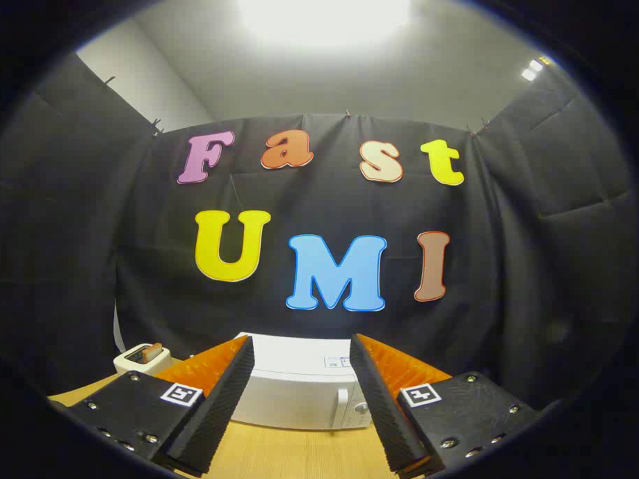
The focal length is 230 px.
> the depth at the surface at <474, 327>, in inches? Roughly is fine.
The camera is 28 in from the surface at <474, 327>.
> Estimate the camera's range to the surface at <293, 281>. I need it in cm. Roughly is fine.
Looks like 75 cm.
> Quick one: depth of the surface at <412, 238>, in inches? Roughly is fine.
Close to 30 in.
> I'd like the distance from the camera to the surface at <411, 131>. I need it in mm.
914 mm, roughly.
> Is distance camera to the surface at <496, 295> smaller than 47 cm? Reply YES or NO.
NO
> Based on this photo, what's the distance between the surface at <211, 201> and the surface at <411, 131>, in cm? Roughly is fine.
Estimated: 97 cm.
